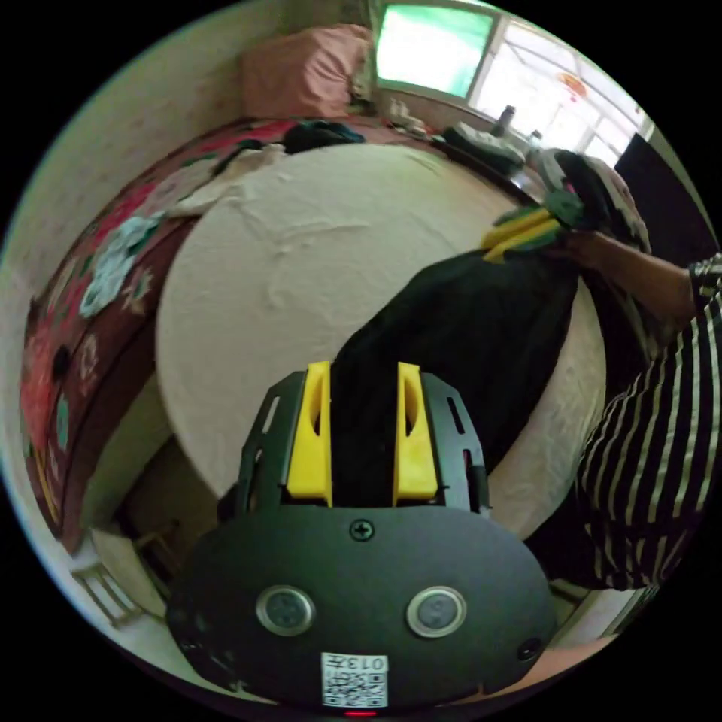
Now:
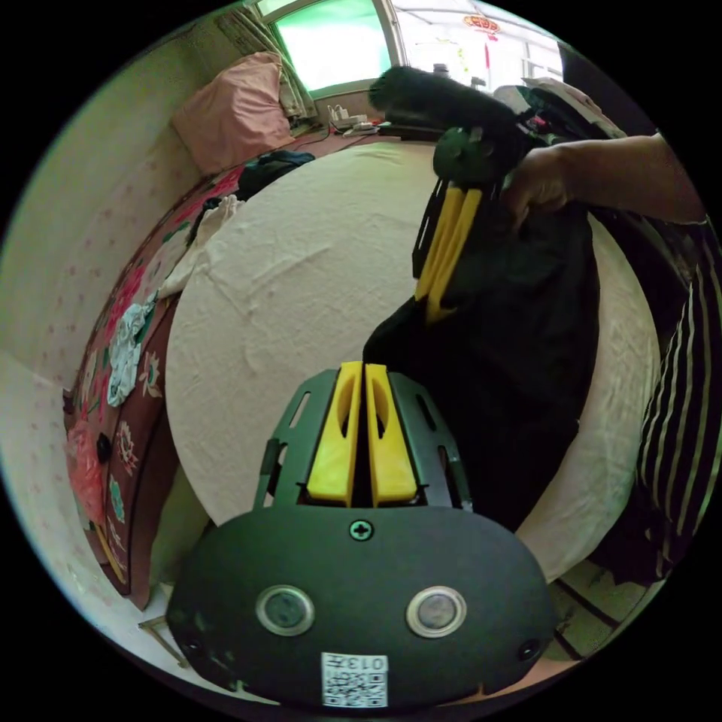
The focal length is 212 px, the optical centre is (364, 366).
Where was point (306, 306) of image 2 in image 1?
[337, 266]
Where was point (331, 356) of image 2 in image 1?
[351, 313]
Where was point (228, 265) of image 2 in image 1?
[262, 206]
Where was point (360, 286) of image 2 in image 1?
[387, 266]
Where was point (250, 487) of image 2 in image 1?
[242, 414]
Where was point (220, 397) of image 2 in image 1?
[229, 322]
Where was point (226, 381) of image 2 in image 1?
[240, 308]
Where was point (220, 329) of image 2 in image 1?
[243, 260]
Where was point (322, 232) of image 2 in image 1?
[362, 210]
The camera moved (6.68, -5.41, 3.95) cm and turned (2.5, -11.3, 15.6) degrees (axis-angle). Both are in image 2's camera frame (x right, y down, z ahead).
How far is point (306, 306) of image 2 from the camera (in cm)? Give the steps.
In image 1: (337, 266)
Lens distortion: small
With the camera's turn undone = (337, 266) rotated by (-2.5, 11.3, -15.6) degrees = (355, 284)
Disparity in x = 355 − 306 = 49 px
Pixels from centre = 355 − 364 = -9 px
Depth = (focal length × move right − pixels from centre × move ahead) / disparity = (212 × 6.68 − (-9) × 3.95) / 49 = (1416.16 − (-35.55)) / 49 = 1451.71 / 49 = 29.6 cm
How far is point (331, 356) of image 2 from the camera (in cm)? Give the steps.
In image 1: (351, 313)
Lens distortion: small
With the camera's turn undone = (351, 313) rotated by (-2.5, 11.3, -15.6) degrees = (380, 322)
Disparity in x = 380 − 331 = 49 px
Pixels from centre = 380 − 364 = 16 px
Depth = (focal length × move right − pixels from centre × move ahead) / disparity = (212 × 6.68 − 16 × 3.95) / 49 = (1416.16 − 63.2) / 49 = 1352.96 / 49 = 27.6 cm
